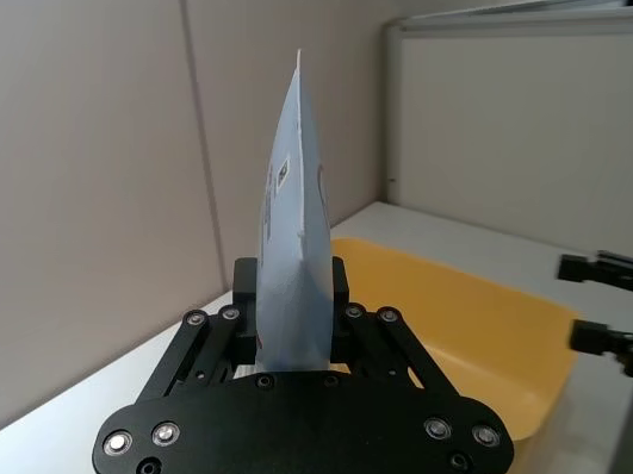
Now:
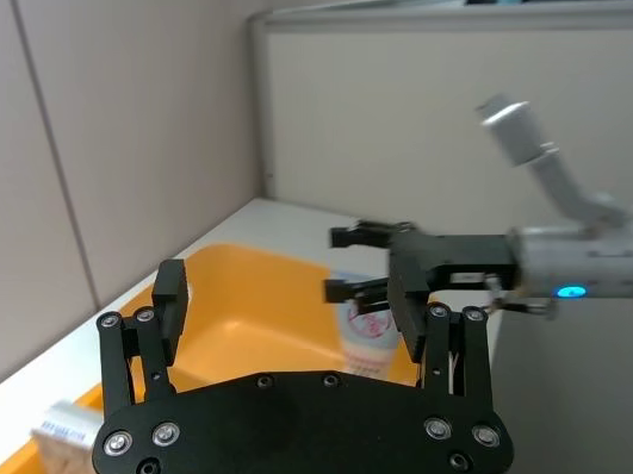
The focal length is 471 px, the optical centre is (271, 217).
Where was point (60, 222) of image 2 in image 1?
[205, 205]
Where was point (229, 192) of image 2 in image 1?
[352, 193]
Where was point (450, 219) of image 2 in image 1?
[590, 237]
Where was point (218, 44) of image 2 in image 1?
[355, 49]
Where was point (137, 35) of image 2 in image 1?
[284, 39]
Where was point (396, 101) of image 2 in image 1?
[538, 109]
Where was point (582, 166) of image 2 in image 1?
out of view
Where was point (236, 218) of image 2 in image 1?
[357, 219]
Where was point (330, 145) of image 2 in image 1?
[460, 152]
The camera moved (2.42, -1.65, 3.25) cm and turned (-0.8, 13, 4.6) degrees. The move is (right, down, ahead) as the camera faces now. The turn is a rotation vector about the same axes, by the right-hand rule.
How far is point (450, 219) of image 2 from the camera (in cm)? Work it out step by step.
Match in image 1: (590, 237)
Lens distortion: small
Corrected for the turn = (590, 237) rotated by (0.8, -13, -4.6) degrees = (453, 210)
Parallax in y = 210 - 219 = -9 px, too small to triangulate
Depth by eye ~ 82.9 cm
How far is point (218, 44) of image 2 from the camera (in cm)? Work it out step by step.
Match in image 1: (355, 49)
Lens distortion: small
Corrected for the turn = (355, 49) rotated by (0.8, -13, -4.6) degrees = (234, 42)
Parallax in x = 234 - 218 = 16 px
Pixels from centre = 234 - 271 = -37 px
Depth = (focal length * move right - pixels from centre * move ahead) / parallax = (471 * 2.42 - (-37) * 3.25) / 16 = (1139.82 - (-120.25)) / 16 = 1260.07 / 16 = 78.8 cm
